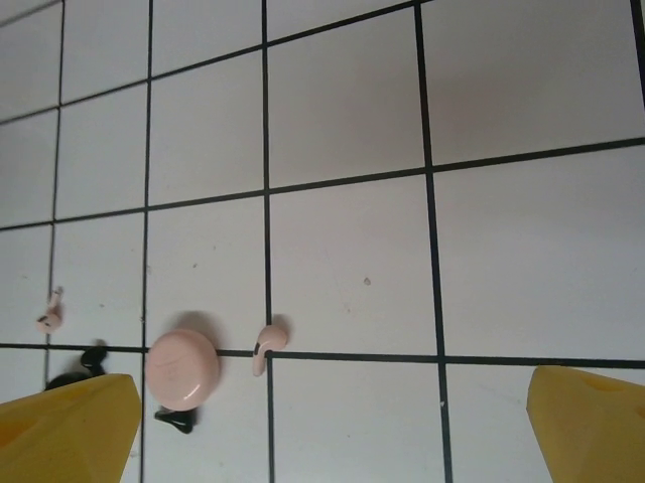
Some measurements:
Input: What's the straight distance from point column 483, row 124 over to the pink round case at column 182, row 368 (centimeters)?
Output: Looks like 22 centimeters.
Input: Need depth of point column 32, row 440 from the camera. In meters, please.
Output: Roughly 0.06 meters.
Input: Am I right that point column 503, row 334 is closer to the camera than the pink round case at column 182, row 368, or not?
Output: Yes
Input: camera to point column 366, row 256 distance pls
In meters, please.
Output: Looks like 0.22 meters.
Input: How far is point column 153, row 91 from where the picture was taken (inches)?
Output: I'd estimate 12 inches.
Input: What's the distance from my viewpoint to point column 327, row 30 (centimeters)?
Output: The camera is 25 centimeters from point column 327, row 30.
